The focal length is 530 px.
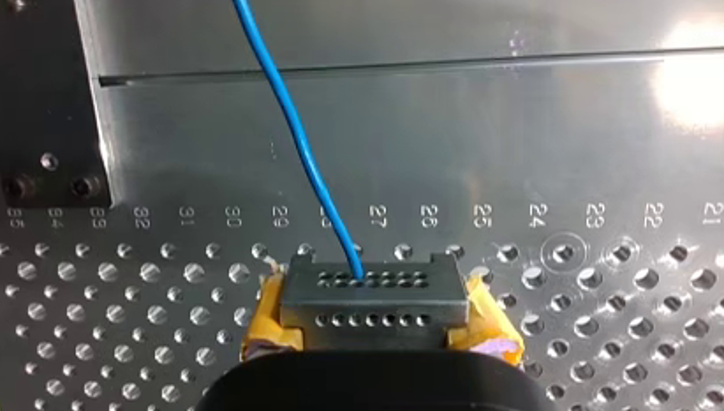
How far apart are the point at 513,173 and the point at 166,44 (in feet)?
0.45

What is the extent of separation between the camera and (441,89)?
0.19 metres

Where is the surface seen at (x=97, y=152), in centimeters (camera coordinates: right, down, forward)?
(-10.5, -2.1, 21.4)

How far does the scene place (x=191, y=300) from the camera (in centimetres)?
23.1

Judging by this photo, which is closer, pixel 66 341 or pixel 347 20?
pixel 347 20

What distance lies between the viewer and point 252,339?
113 millimetres

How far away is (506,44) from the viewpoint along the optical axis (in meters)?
0.18

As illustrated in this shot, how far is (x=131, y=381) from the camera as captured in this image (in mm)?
248

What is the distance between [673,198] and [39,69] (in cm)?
24.2

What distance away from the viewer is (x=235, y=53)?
19.9cm

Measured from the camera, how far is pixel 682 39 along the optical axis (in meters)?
0.18

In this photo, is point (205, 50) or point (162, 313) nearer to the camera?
point (205, 50)

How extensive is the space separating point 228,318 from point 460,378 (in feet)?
0.56

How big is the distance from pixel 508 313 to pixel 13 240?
216 mm

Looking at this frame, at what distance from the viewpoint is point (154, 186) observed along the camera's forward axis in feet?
0.72

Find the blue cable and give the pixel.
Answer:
[295, 126]

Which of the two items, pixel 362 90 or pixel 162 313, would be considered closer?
pixel 362 90

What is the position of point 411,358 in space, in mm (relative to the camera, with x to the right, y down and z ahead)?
(8, 24, 82)
